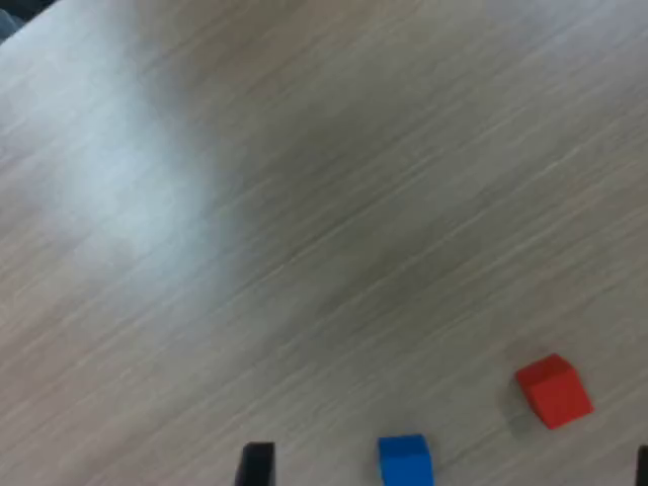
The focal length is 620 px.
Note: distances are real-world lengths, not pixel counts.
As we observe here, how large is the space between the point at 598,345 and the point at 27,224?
12.48 inches

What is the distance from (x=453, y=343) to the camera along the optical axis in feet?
1.118

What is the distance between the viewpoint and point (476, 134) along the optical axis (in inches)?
13.06

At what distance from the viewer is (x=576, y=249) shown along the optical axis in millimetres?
336

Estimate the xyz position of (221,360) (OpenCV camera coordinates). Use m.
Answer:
(-0.056, 0.064, 0.344)

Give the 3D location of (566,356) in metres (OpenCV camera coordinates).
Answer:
(0.133, 0.061, 0.340)

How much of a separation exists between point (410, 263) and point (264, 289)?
8.1cm

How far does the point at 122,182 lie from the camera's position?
33.6 cm

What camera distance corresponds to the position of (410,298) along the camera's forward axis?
1.113 ft

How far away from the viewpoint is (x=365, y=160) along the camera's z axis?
33.4 cm

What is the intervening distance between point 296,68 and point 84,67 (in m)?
0.112

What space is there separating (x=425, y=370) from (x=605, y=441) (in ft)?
0.349

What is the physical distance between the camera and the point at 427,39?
328 millimetres

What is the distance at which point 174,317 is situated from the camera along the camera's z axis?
342 millimetres

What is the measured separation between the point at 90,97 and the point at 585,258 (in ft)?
0.915

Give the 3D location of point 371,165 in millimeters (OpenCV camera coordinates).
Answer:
(26, -43, 334)

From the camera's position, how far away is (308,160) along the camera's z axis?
1.096ft

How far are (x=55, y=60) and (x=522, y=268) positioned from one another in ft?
0.899
